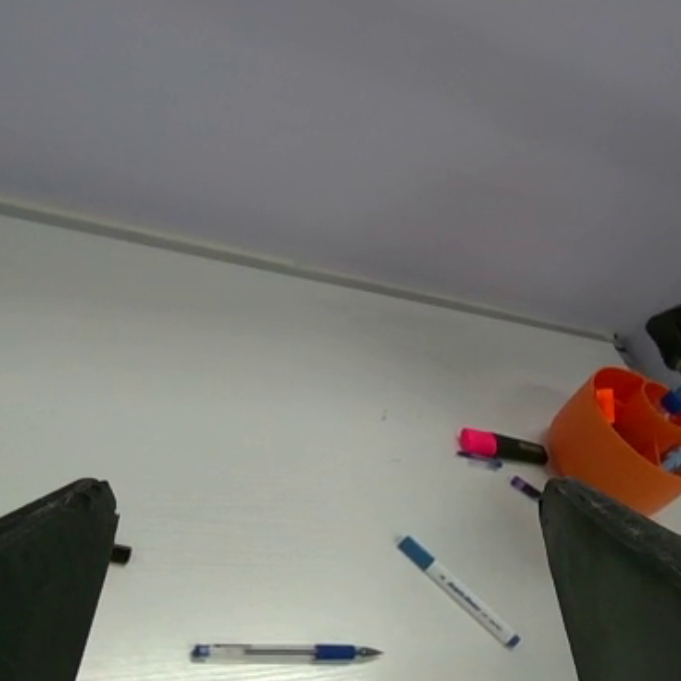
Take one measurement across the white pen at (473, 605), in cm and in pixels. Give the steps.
Real size ≈ 12.2 cm
Edge pixels: (401, 539), (515, 644)
Size in pixels = √((515 − 401)² + (644 − 539)²) = 155 px
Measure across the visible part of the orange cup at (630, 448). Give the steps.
Real size ≈ 13.8 cm
Edge pixels: (575, 393), (677, 495)
Size in pixels = √((677 − 575)² + (495 − 393)²) = 144 px
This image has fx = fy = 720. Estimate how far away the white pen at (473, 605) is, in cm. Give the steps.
Distance from the camera = focal length × real size ÷ size in pixels = 720 × 12.2 ÷ 155 = 56.7 cm
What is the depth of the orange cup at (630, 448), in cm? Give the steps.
Distance from the camera = focal length × real size ÷ size in pixels = 720 × 13.8 ÷ 144 = 69.0 cm
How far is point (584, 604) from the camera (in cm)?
12.6
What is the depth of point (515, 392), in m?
0.827
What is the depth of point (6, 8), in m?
0.560
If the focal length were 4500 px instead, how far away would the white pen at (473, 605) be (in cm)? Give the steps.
Distance from the camera = focal length × real size ÷ size in pixels = 4500 × 12.2 ÷ 155 = 354.2 cm
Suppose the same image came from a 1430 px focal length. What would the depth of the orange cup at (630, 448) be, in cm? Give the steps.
Distance from the camera = focal length × real size ÷ size in pixels = 1430 × 13.8 ÷ 144 = 137.0 cm
